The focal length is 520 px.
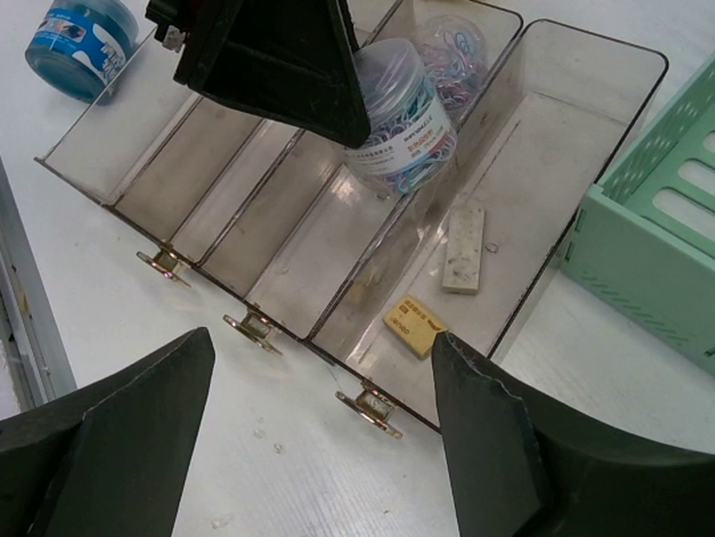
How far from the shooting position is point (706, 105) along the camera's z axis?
0.306 meters

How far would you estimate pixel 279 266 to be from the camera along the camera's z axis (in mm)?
346

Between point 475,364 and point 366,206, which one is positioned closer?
point 475,364

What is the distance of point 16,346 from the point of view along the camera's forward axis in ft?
1.244

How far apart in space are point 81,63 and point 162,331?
0.224 m

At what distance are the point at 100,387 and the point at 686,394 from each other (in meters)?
0.277

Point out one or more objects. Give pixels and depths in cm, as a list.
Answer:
- yellow eraser (415,323): 29.6 cm
- jar (402,112): 24.2 cm
- white eraser (464,247): 30.8 cm

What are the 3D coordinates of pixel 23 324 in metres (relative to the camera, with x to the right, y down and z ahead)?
(-0.256, 0.043, 0.386)

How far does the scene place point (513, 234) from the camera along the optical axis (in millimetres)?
318

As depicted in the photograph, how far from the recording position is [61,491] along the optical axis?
0.069m

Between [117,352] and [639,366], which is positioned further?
[117,352]

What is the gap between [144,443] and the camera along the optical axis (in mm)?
99

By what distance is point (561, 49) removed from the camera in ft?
1.005

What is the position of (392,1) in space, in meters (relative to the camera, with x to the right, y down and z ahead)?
(0.023, -0.178, 0.352)

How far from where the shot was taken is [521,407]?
9.0cm

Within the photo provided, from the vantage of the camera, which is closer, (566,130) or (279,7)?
(279,7)

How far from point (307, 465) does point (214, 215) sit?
186mm

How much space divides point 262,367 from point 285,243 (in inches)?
3.29
